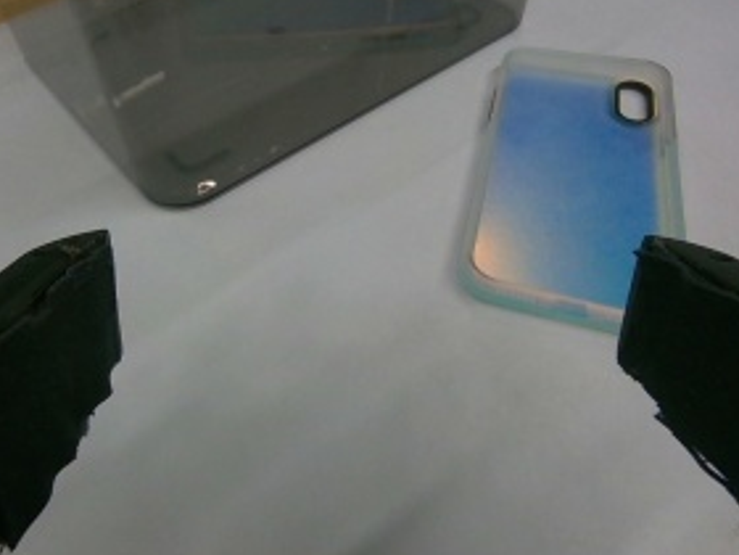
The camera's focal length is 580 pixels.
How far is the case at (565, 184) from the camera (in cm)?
22.0
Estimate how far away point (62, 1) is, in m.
0.171
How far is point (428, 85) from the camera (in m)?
0.275
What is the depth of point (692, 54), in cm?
28.4
